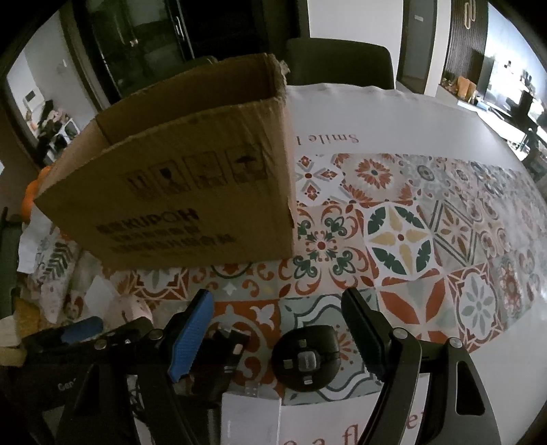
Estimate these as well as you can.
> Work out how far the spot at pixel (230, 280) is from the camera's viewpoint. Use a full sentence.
Looking through the camera, the spot at pixel (230, 280) is about 20.0 cm away.
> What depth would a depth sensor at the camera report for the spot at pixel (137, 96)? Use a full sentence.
The distance from the camera to the spot at pixel (137, 96) is 15.7 cm.
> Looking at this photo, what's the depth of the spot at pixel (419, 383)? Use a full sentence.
The camera is separated from the spot at pixel (419, 383) by 12.5 cm.
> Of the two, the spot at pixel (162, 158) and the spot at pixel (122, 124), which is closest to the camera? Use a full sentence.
Of the two, the spot at pixel (162, 158) and the spot at pixel (122, 124), the one nearest the camera is the spot at pixel (162, 158).
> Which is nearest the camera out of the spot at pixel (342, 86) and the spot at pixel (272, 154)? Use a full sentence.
Comparing how far the spot at pixel (342, 86) and the spot at pixel (272, 154) are from the camera, the nearer is the spot at pixel (272, 154).
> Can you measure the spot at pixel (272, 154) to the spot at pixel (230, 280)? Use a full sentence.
distance from the spot at pixel (272, 154) to the spot at pixel (230, 280) is roughly 14.2 cm
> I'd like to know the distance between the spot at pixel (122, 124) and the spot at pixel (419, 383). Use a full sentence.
Taking depth into account, the spot at pixel (122, 124) and the spot at pixel (419, 383) are 42.9 cm apart.
